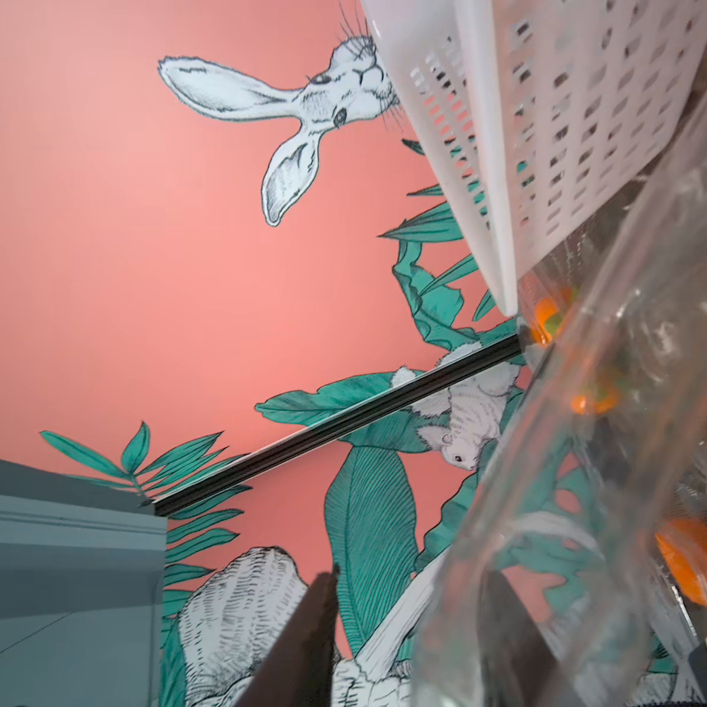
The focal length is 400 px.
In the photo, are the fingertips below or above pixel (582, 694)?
above

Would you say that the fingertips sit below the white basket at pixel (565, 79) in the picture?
yes

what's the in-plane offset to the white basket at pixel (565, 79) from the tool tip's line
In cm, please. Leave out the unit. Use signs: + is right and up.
4.4, 10.5

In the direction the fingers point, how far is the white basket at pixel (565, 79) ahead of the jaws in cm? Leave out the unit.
7.1

